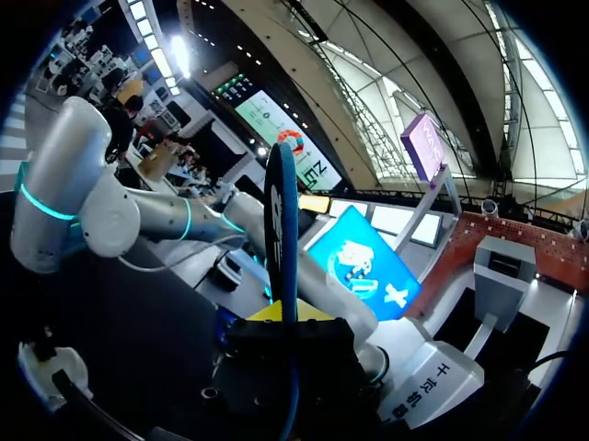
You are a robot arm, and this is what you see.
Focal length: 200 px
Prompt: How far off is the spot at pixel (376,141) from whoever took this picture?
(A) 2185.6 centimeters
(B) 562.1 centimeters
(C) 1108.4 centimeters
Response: (B)

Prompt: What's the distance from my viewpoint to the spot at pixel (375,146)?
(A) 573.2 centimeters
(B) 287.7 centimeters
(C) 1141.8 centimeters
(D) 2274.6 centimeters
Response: (A)

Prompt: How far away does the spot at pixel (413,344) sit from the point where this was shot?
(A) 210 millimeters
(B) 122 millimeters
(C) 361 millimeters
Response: (C)

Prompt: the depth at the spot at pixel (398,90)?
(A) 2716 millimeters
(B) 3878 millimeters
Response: (B)

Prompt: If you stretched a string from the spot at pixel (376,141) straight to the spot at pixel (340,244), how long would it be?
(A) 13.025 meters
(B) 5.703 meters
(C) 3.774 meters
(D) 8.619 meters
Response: (B)

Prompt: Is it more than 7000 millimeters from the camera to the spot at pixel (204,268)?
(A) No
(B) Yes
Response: (A)

